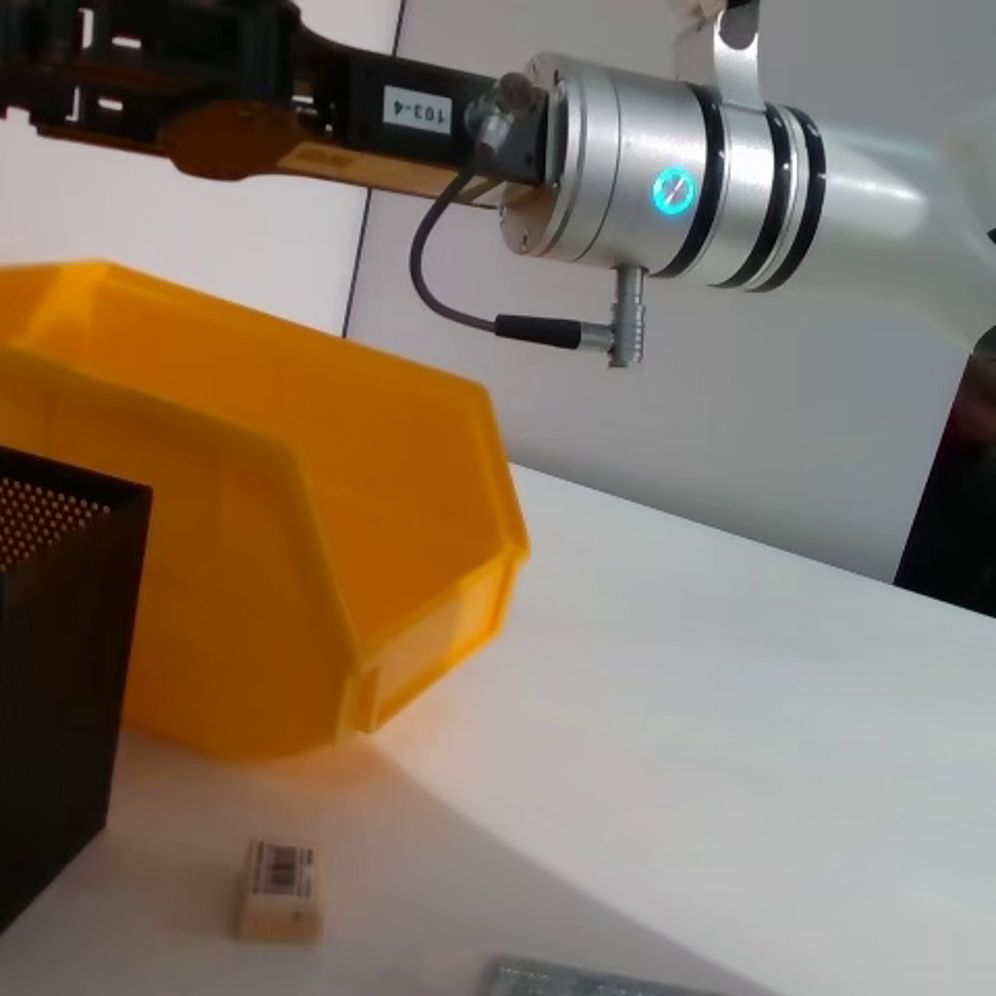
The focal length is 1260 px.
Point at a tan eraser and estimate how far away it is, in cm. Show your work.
Pixel: (283, 872)
Edge pixels: (281, 841), (281, 943)
Size in the image = 943 − 841 = 102 px
Physical size ≈ 3.1 cm
Distance = focal length × physical size / size in the image = 1260 × 3.1 / 102 = 38.3 cm
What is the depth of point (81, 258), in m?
0.572
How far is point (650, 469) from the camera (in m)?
0.849
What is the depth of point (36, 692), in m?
0.313
